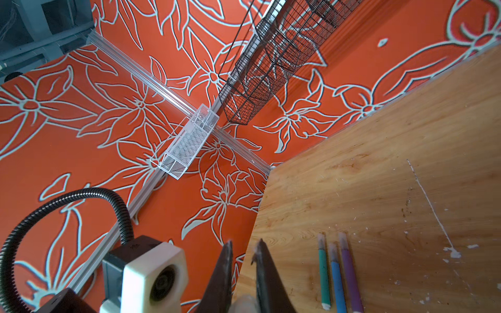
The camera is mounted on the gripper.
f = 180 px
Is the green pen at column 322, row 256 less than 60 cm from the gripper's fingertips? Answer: Yep.
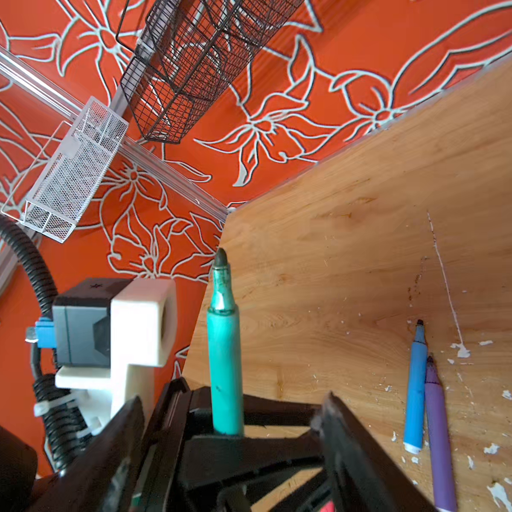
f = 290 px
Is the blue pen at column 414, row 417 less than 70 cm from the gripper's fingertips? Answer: Yep.
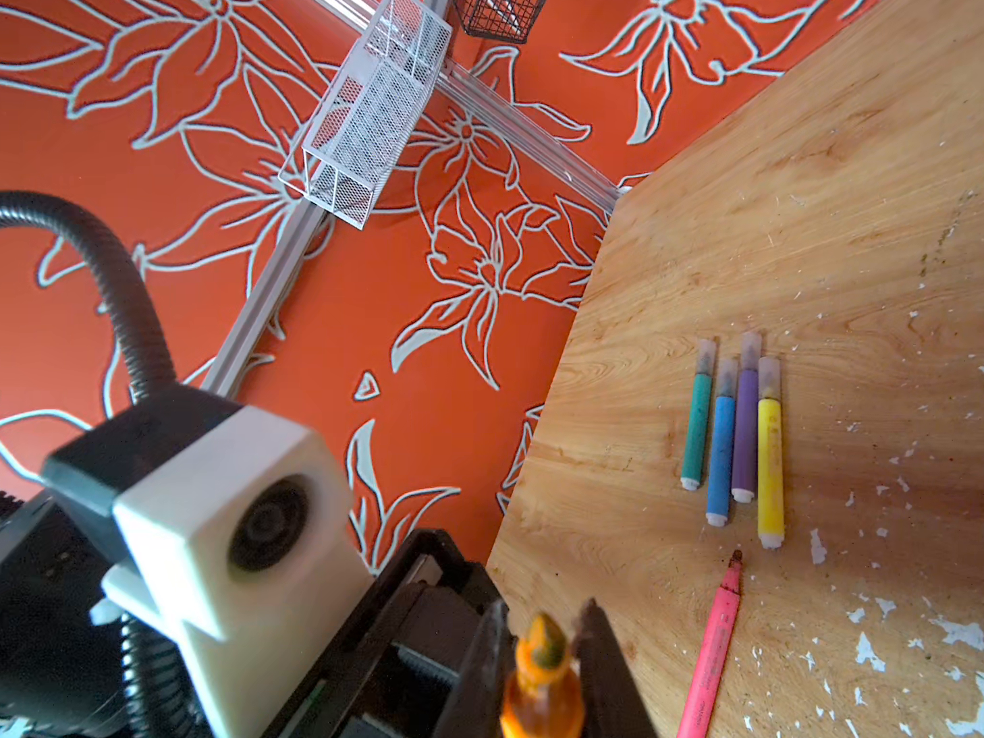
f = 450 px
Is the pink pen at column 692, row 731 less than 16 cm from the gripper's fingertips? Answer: Nope.
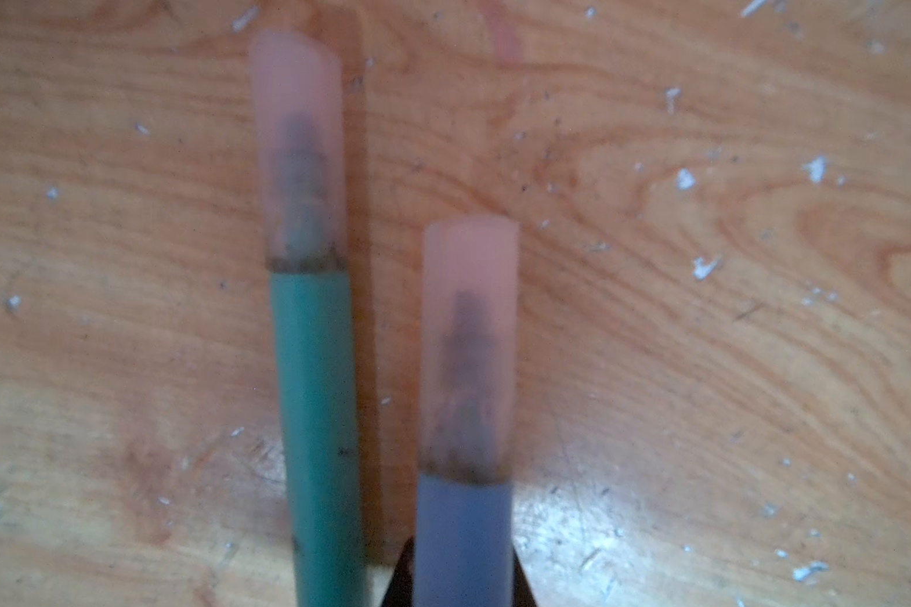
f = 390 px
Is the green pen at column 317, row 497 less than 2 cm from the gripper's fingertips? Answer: Nope.
